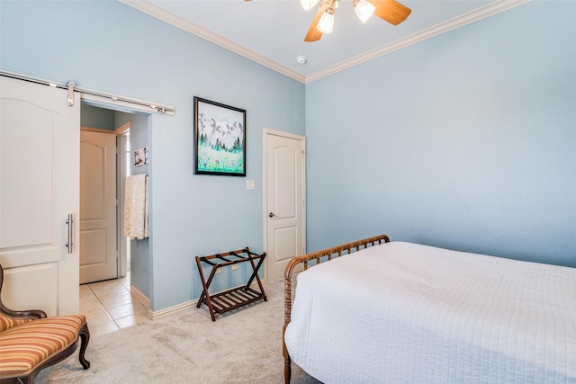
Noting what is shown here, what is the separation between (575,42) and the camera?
206cm

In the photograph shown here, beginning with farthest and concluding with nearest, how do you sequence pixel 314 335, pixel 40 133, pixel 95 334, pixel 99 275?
pixel 99 275 → pixel 95 334 → pixel 40 133 → pixel 314 335

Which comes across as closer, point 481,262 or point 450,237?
point 481,262

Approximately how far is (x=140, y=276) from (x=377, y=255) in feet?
8.60

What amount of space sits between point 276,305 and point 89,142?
3324 mm

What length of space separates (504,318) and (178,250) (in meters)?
2.54

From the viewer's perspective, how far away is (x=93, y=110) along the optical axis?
3561mm

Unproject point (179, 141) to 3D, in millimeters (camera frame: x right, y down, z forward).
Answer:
(-1113, -517, 2611)

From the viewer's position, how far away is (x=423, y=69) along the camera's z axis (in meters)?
2.83

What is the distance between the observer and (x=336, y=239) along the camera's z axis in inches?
142

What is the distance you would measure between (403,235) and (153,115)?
2965mm

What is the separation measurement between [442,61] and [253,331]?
3.29 metres

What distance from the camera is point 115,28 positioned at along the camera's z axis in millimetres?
2213

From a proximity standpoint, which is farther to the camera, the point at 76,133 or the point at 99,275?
the point at 99,275

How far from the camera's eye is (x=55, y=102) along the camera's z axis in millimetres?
1909

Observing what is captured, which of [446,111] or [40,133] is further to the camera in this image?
[446,111]

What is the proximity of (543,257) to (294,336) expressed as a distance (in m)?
2.27

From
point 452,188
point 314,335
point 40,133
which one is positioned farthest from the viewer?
point 452,188

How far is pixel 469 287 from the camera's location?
1415 millimetres

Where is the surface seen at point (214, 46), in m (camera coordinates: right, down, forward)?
(-0.83, -1.64, 2.87)

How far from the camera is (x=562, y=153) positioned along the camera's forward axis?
211cm

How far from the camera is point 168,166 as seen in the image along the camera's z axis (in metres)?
2.53

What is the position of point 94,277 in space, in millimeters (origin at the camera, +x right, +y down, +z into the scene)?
(-2673, 1184, 3523)
